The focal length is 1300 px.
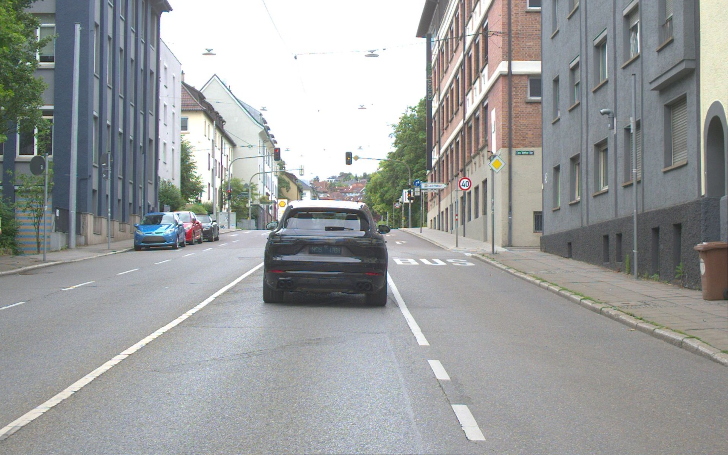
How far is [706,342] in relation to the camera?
49.7 feet

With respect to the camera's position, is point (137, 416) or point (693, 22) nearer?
point (137, 416)

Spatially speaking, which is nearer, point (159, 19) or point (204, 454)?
point (204, 454)

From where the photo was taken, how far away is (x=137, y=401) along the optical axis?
1024 centimetres

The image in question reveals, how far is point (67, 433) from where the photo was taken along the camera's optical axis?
8704 millimetres

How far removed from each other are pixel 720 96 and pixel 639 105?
6506 mm

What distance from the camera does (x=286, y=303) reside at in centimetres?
2017

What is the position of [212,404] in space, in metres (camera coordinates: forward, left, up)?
(10.12, 1.16, -1.40)

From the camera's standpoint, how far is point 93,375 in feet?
38.4

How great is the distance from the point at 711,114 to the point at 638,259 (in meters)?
6.32

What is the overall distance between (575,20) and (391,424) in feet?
98.6

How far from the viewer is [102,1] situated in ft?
175

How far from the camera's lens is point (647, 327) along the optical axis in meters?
17.8

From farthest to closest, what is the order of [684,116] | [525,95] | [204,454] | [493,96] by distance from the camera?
[493,96]
[525,95]
[684,116]
[204,454]

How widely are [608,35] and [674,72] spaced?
8127mm

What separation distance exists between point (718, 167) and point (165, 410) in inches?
595

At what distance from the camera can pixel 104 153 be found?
53477 mm

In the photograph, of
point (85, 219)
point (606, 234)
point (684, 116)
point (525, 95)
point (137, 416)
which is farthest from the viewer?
point (525, 95)

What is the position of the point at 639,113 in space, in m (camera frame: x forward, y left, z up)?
(29.10, -6.23, 2.43)

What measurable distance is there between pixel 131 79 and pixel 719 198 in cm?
4334

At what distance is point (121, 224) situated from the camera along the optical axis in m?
58.5

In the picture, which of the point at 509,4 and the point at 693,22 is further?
the point at 509,4

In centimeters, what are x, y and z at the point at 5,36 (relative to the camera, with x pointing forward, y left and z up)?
(3277, 898, 468)
